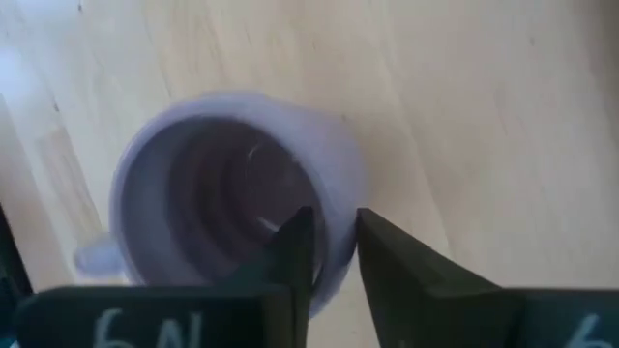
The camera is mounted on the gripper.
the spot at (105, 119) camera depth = 23.0 cm.
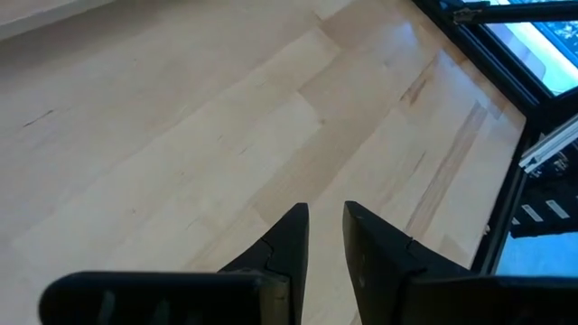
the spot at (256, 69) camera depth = 31.7 cm.
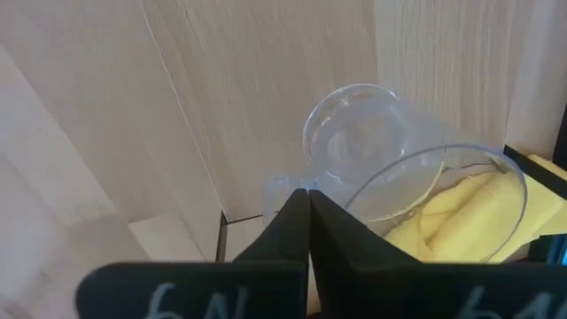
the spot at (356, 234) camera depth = 7.0 cm.
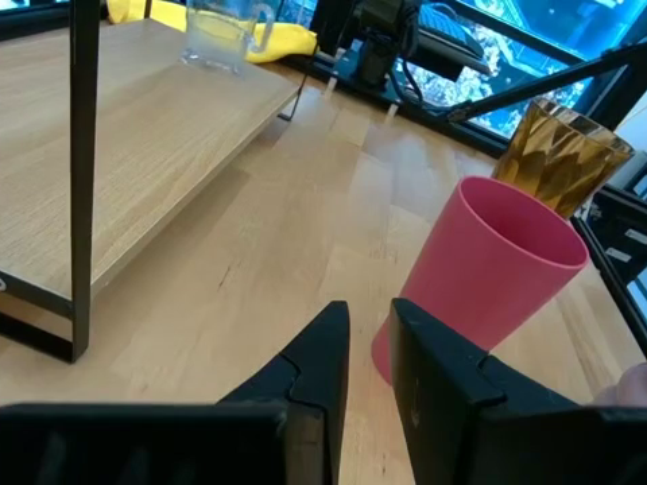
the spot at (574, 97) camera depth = 70.3 cm.
